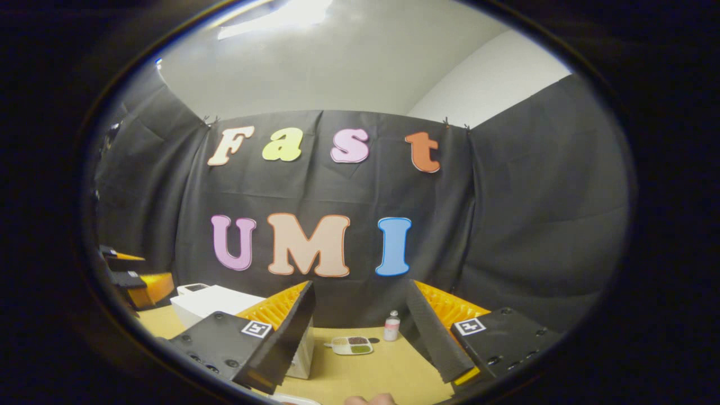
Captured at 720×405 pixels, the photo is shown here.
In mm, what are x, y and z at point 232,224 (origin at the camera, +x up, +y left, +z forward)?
(-98, 611, 691)

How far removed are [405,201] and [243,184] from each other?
0.81 meters

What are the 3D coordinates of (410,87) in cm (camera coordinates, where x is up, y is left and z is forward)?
(177.7, -65.7, 181.8)

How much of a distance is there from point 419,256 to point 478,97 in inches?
56.85

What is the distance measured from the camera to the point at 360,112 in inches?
38.00

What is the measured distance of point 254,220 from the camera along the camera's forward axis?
72.8 cm

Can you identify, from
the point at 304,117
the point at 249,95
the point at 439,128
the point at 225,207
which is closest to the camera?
the point at 225,207

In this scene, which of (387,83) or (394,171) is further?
(387,83)

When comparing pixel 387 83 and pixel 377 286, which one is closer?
pixel 377 286

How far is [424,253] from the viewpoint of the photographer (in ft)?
2.69

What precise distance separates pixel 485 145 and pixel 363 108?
2.11 m

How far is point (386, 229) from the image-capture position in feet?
2.71

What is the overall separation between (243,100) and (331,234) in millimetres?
2670

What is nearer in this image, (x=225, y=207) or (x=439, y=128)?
(x=225, y=207)

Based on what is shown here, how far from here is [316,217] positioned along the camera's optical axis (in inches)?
31.28

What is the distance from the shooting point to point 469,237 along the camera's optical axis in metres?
0.83

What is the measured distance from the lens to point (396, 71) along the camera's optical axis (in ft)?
5.13

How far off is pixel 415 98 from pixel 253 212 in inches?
99.30

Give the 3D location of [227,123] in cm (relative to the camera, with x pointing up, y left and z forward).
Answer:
(57.1, 81.0, 75.3)

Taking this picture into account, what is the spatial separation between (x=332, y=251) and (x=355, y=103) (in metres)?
2.42

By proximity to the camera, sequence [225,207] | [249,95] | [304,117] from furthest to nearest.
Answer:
[249,95]
[304,117]
[225,207]

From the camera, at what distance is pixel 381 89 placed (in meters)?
1.93

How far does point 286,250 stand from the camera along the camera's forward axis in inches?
29.07
